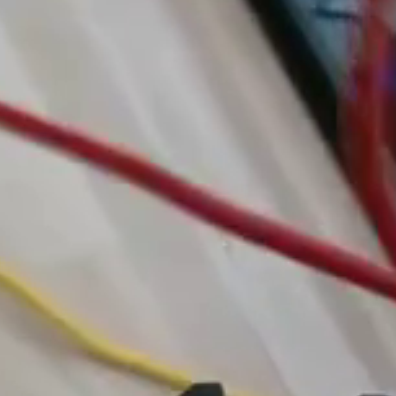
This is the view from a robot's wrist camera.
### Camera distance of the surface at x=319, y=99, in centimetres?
42.0 cm

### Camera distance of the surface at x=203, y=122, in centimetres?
34.1 cm

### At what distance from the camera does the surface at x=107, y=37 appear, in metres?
0.317 m

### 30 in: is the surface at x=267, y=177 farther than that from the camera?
No

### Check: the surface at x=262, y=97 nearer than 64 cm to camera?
Yes

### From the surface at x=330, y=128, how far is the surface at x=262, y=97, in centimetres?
4.7 cm

